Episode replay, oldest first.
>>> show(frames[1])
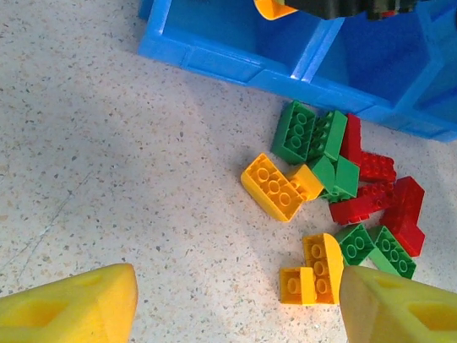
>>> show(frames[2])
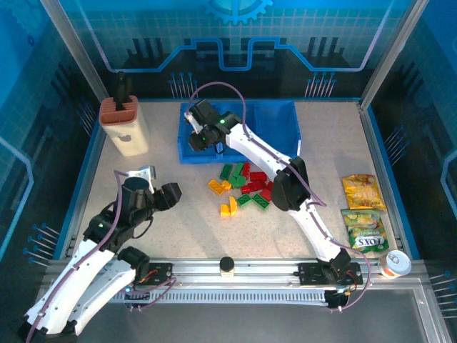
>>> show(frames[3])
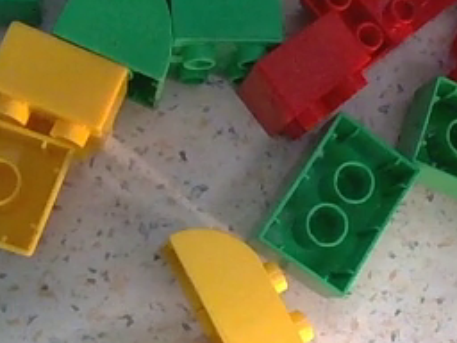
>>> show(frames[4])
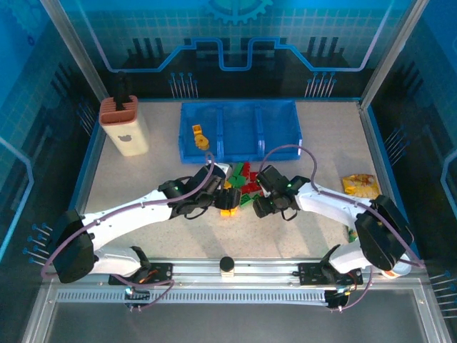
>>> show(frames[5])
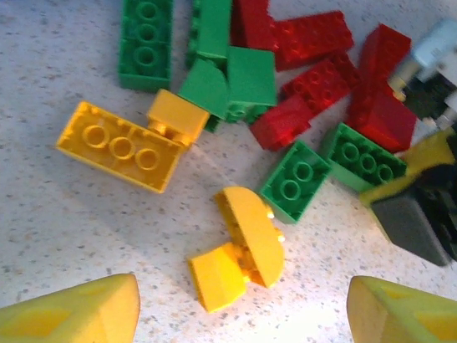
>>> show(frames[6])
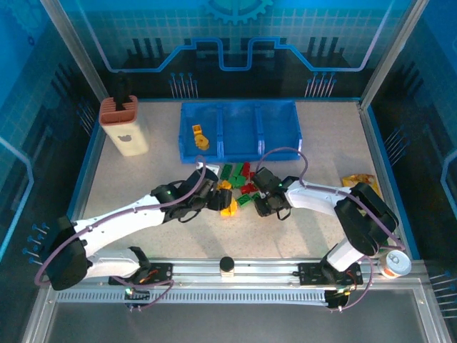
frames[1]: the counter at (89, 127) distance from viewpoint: 26.9 cm
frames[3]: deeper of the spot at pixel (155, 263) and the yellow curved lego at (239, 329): the spot at pixel (155, 263)
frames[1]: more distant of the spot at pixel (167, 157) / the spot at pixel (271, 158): the spot at pixel (271, 158)
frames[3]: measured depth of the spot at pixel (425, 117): 21.6 cm
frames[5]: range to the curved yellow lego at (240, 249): 20.4 cm
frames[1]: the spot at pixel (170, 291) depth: 26.2 cm
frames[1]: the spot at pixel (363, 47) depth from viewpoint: 44.6 cm
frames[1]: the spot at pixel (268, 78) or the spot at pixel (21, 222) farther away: the spot at pixel (268, 78)
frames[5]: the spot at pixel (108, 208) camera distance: 20.3 cm
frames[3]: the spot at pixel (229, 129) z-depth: 22.9 cm
